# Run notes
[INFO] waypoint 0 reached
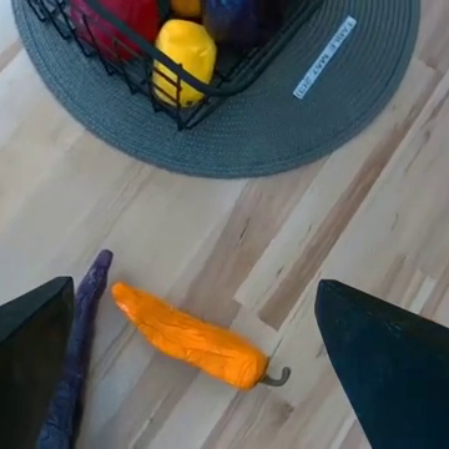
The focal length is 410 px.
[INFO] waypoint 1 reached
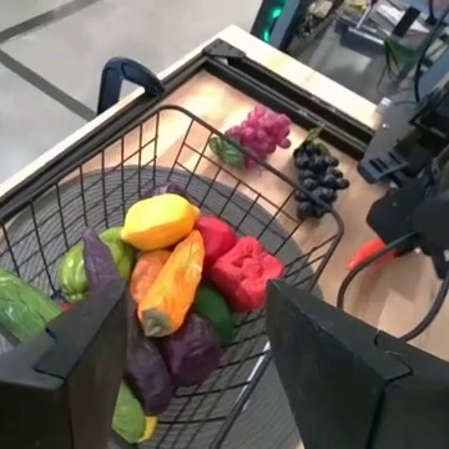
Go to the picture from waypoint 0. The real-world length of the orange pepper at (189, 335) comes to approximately 0.145m.
